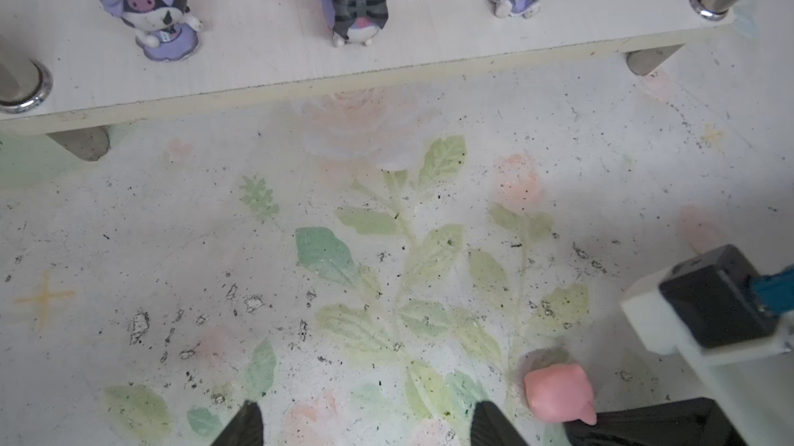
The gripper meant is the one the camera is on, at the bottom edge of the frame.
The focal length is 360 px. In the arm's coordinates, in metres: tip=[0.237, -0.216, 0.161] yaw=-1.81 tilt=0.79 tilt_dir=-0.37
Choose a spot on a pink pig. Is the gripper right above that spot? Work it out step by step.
Pink pig: at (561, 396)
Where the gripper would land: (337, 379)
Gap right in the image ~ 0.142 m
Gap up in the image ~ -0.012 m
Image right, in the arm's axes = (cos(yaw), sin(yaw)) = (cos(-1.81), sin(-1.81)) = (-0.237, -0.972)
Image up, in the arm's axes = (-sin(yaw), cos(yaw)) = (0.972, -0.237)
Move = gap right * image right + gap up * image up = 0.142 * (-0.237, -0.972) + (-0.012) * (0.972, -0.237) = (-0.045, -0.135) m
Target = tip + move = (0.237, -0.216) + (-0.045, -0.135) = (0.192, -0.351) m
Distance to move = sqrt((-0.045)**2 + (-0.135)**2) = 0.142 m
Lined up (within 0.02 m)? 0.142 >= 0.02, so no
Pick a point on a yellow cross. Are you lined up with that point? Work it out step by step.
Yellow cross: at (47, 294)
Where the gripper would land: (337, 379)
Gap right in the image ~ -0.181 m
Gap up in the image ~ 0.050 m
Image right, in the arm's axes = (cos(yaw), sin(yaw)) = (cos(-1.81), sin(-1.81)) = (-0.237, -0.972)
Image up, in the arm's axes = (-sin(yaw), cos(yaw)) = (0.972, -0.237)
Move = gap right * image right + gap up * image up = -0.181 * (-0.237, -0.972) + 0.050 * (0.972, -0.237) = (0.091, 0.164) m
Target = tip + move = (0.237, -0.216) + (0.091, 0.164) = (0.328, -0.052) m
Distance to move = sqrt(0.091**2 + 0.164**2) = 0.188 m
Lined up (within 0.02 m)? 0.188 >= 0.02, so no
